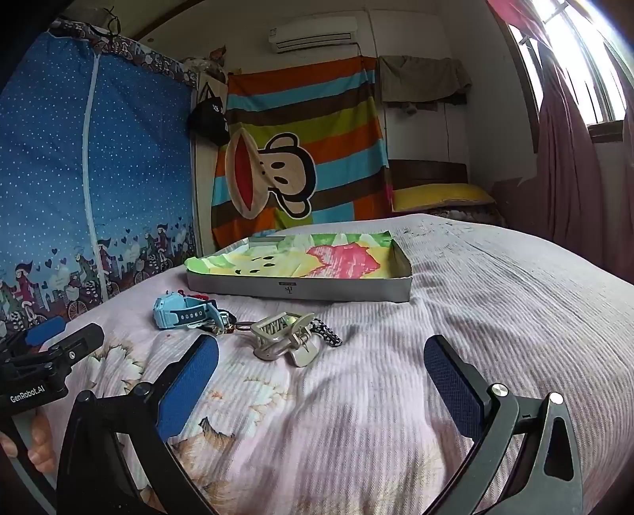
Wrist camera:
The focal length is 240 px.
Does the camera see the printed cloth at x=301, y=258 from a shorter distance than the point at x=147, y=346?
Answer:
No.
